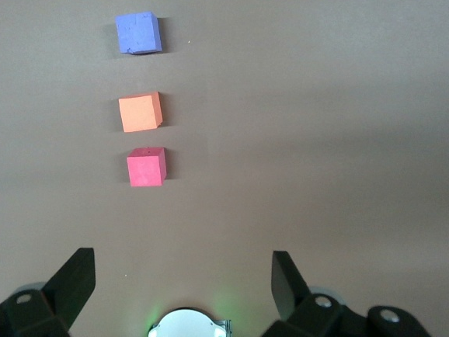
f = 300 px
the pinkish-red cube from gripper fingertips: 40.4 cm
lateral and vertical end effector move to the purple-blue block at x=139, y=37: left: 9.5 cm, then up: 22.4 cm
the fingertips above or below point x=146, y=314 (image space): above
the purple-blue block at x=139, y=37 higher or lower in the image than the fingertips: higher
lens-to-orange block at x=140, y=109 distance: 52.4 cm
